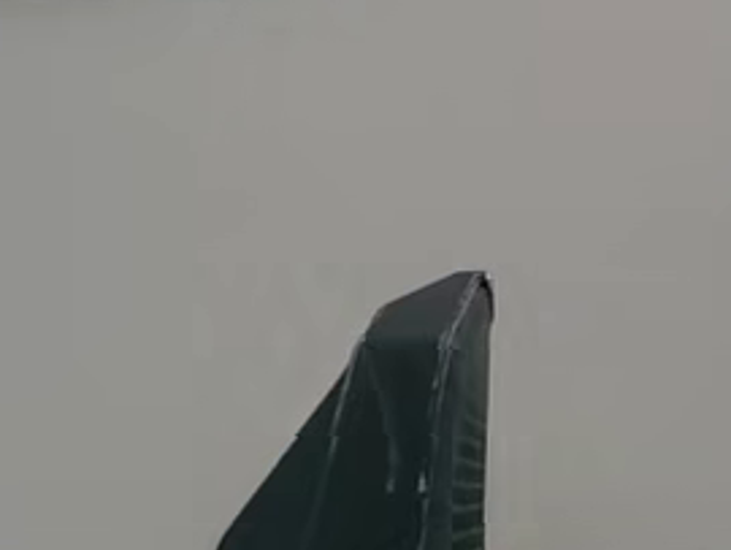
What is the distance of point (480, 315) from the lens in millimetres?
91

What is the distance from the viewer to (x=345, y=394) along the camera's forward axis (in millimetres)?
76

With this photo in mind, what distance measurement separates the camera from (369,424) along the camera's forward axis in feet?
0.235

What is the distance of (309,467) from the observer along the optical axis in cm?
7.1

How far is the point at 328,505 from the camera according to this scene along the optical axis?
6.7cm

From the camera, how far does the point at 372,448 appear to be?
70 millimetres
